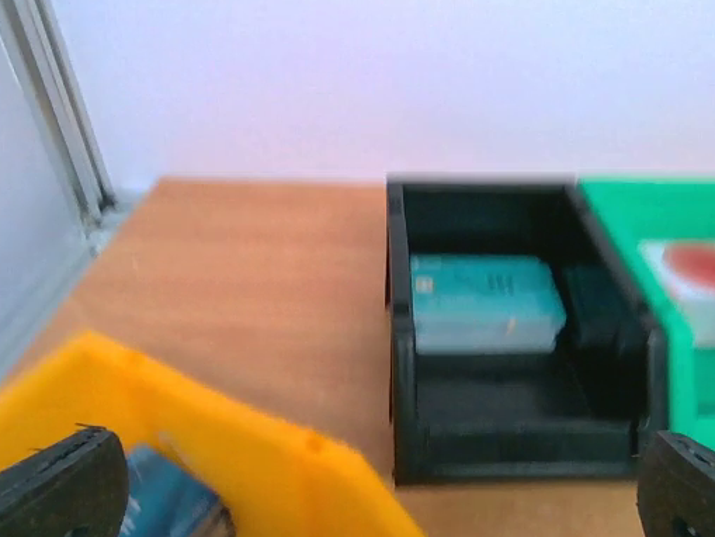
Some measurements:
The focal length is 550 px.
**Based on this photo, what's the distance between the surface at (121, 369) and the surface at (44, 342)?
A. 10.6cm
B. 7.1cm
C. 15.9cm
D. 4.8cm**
C. 15.9cm

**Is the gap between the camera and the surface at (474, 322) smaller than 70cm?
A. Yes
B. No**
A. Yes

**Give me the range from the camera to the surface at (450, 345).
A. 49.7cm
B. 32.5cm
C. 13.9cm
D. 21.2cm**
B. 32.5cm

